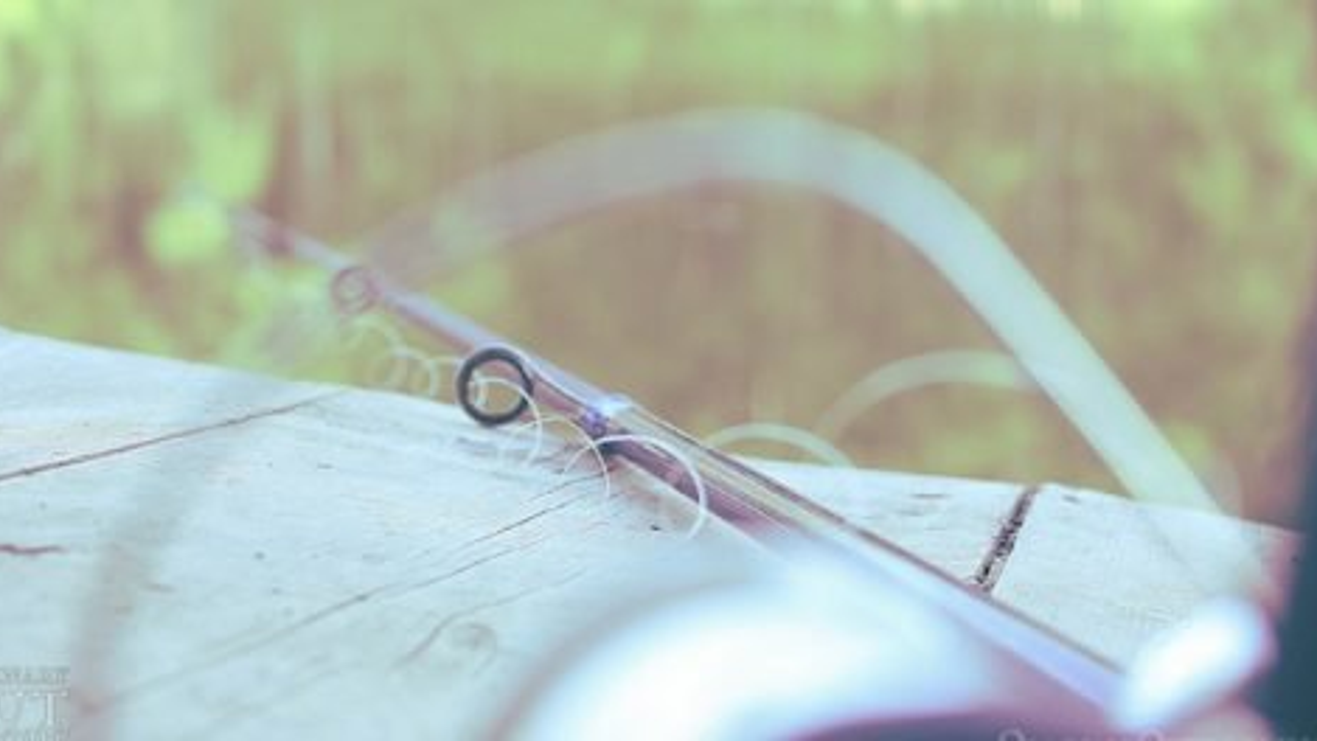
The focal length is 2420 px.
Q: Compute the depth of the fishing rod at (x=717, y=478) in camera coordinates.
A: 112.5 cm
